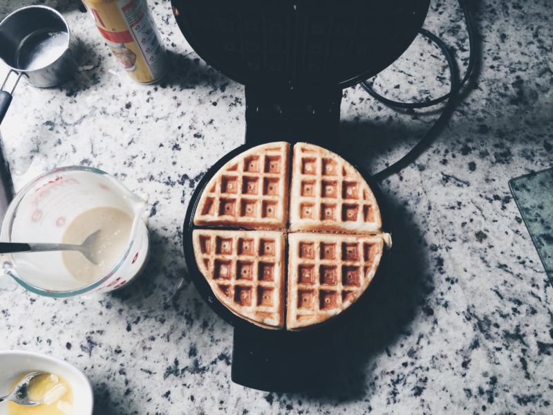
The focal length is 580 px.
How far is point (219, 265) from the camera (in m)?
0.521
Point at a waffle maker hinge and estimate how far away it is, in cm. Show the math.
Position in the image: (292, 115)
Edge pixels: (245, 117), (339, 115)
Size in pixels = √((339 - 245)² + (117 - 115)²) = 94 px
Physical size ≈ 8.9 cm
Depth = focal length × physical size / size in pixels = 580 × 8.9 / 94 = 54.9 cm
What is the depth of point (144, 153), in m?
0.604
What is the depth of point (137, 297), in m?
0.565
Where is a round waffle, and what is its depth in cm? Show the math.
Position in the image: (293, 218)
Edge pixels: (193, 230), (390, 240)
Size in pixels = √((390 - 193)² + (240 - 230)²) = 197 px
Physical size ≈ 17.8 cm
Depth = focal length × physical size / size in pixels = 580 × 17.8 / 197 = 52.4 cm
